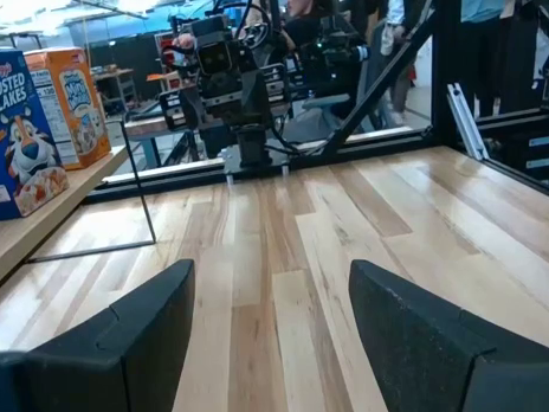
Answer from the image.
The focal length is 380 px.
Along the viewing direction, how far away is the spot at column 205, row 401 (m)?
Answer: 0.284 meters.
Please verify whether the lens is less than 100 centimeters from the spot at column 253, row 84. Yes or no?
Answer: Yes.
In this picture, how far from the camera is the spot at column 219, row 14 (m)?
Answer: 0.537 meters.
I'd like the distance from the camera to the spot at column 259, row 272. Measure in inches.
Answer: 17.3 inches.
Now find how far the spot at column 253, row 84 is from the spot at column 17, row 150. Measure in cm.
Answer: 31.7 centimeters.
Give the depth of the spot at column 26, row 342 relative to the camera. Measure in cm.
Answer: 37.2 centimeters.
